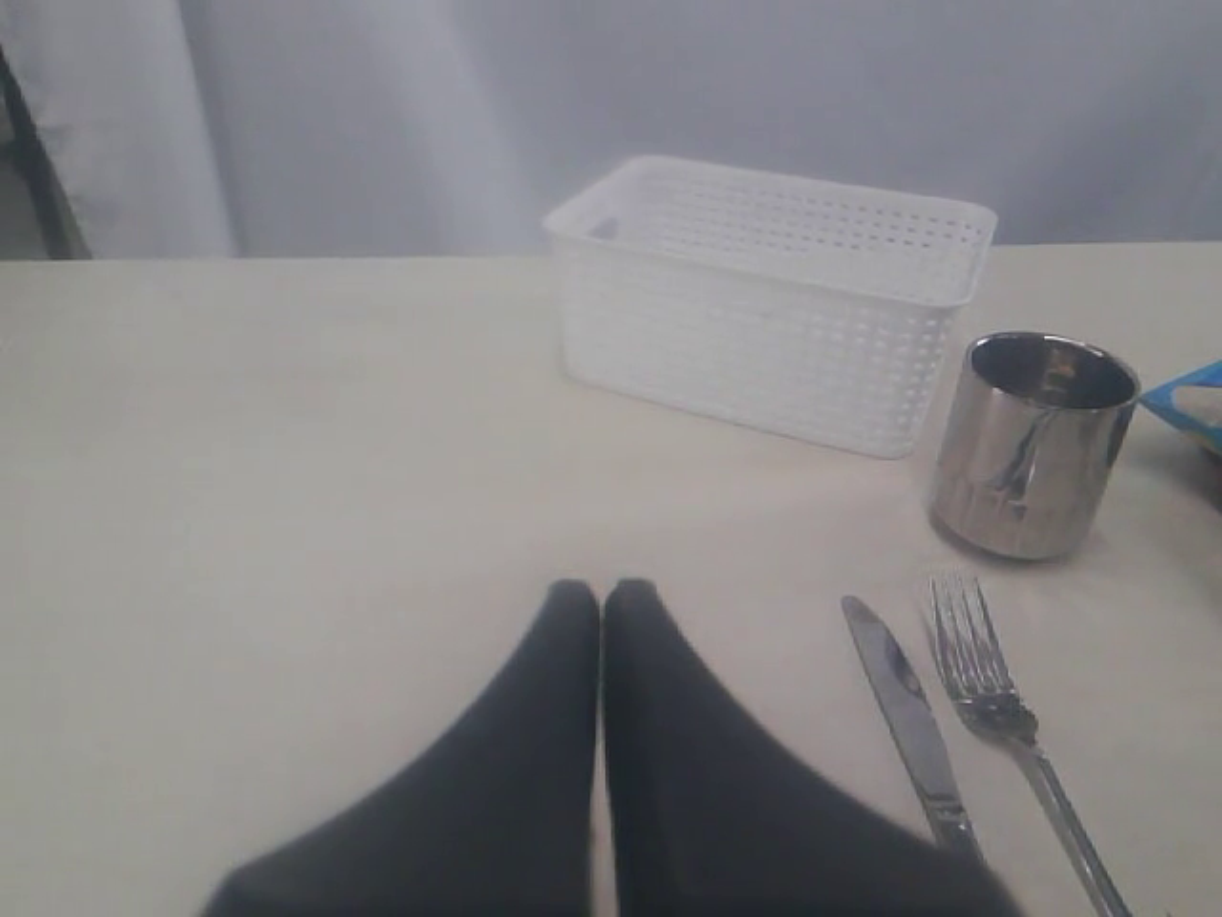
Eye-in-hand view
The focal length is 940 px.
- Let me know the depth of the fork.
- 0.340m
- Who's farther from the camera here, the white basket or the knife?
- the white basket
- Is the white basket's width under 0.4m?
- yes
